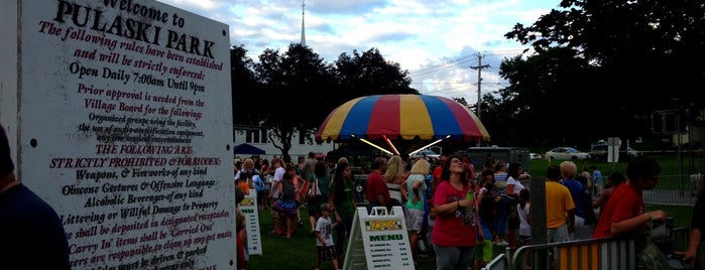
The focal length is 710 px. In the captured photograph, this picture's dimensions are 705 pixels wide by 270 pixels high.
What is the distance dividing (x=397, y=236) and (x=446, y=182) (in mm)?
1758

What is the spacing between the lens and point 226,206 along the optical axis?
3.86 metres

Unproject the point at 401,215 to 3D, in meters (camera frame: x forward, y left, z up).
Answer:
(9.72, -0.67, -1.09)

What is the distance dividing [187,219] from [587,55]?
22.2 m

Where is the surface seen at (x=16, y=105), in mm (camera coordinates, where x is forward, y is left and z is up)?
(2768, 1304, 116)

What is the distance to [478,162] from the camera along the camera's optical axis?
37.7m

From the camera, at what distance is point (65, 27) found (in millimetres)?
3010

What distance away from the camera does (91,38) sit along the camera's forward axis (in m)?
3.13

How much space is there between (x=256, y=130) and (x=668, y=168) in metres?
46.4

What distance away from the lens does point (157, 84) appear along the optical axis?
11.4ft

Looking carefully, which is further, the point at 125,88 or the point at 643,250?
the point at 643,250

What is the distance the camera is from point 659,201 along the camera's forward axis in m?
25.6

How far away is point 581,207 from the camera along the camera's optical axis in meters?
11.5

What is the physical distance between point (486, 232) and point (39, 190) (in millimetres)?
9944

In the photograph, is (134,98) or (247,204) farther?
(247,204)

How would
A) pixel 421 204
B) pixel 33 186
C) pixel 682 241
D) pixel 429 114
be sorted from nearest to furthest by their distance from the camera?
pixel 33 186
pixel 682 241
pixel 421 204
pixel 429 114

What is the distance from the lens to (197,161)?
3.68m

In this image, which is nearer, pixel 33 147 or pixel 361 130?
pixel 33 147

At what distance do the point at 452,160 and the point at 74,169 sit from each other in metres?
5.59

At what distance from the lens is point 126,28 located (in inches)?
131

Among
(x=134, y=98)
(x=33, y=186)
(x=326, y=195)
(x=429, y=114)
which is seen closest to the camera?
(x=33, y=186)

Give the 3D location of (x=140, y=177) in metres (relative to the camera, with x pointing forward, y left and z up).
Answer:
(3.30, 0.98, -0.20)

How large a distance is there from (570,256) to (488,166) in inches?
430
